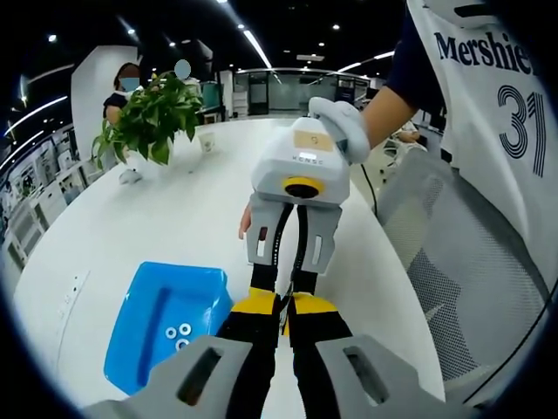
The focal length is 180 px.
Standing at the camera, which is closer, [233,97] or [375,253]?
[375,253]

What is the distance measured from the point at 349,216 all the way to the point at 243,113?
6.360 metres

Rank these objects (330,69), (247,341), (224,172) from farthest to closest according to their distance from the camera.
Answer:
(330,69), (224,172), (247,341)

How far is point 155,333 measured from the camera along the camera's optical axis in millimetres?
147

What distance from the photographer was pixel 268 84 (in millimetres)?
5140

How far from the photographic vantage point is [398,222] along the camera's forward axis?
301 millimetres

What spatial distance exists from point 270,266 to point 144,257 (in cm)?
25.0

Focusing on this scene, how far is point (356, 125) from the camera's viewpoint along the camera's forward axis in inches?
4.77

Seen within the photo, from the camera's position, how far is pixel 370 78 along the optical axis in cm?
462.0

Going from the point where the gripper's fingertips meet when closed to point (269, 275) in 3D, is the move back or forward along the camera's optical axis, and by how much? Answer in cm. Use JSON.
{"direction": "forward", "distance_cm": 4.1}

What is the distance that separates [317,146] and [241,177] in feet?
1.331

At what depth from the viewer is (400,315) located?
171 millimetres

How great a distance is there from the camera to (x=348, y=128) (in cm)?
12.1

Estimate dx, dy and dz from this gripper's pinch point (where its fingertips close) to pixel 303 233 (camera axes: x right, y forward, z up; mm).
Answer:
(17, 49, 38)

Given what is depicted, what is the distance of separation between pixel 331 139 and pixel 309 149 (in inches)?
0.92

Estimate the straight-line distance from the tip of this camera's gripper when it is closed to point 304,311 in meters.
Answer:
0.030

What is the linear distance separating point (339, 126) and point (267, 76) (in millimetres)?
6570

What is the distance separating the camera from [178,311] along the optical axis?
0.595 feet

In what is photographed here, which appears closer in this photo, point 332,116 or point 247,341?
point 247,341

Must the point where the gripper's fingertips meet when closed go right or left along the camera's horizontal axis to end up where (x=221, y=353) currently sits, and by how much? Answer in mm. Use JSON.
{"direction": "left", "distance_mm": 26}

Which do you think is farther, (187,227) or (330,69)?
(330,69)

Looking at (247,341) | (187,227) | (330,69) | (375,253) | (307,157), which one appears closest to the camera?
(247,341)

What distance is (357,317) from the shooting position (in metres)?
0.181

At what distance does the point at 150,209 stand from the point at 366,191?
2153mm

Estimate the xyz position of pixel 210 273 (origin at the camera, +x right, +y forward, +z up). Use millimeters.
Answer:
(-77, 181, -68)

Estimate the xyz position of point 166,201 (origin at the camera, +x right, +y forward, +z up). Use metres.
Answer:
(-0.288, 0.398, 0.023)

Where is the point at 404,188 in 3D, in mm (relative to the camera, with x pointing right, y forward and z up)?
(237, 296, 43)
